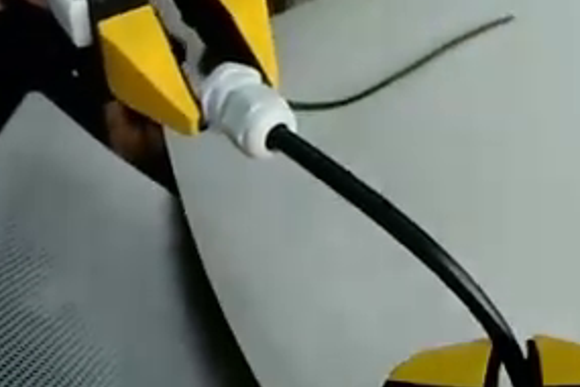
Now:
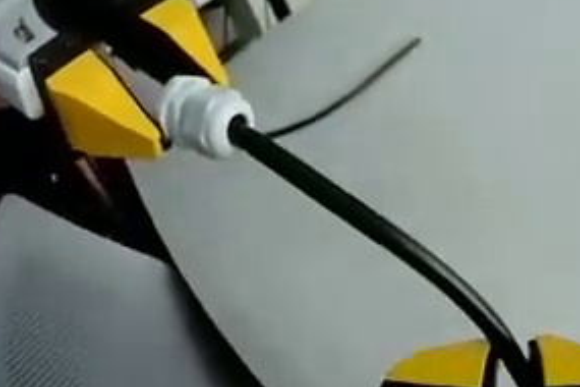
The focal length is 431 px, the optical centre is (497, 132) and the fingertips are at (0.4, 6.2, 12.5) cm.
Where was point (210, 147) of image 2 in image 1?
[246, 147]
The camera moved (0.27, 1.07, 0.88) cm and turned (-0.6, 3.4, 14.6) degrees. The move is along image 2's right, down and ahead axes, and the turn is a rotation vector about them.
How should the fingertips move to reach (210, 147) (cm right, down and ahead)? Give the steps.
Same point in image 1: (246, 147)
Lens distortion: too large to triangulate
Depth by eye ≈ 9.4 cm
Right of the camera ≈ -7.5 cm
Down from the camera ≈ 0.4 cm
From the fingertips = (right, down, depth) - fingertips = (-7.5, 0.4, 9.4) - (0.4, 6.2, 12.5) = (-7.9, -5.8, -3.1) cm
Between the fingers? no
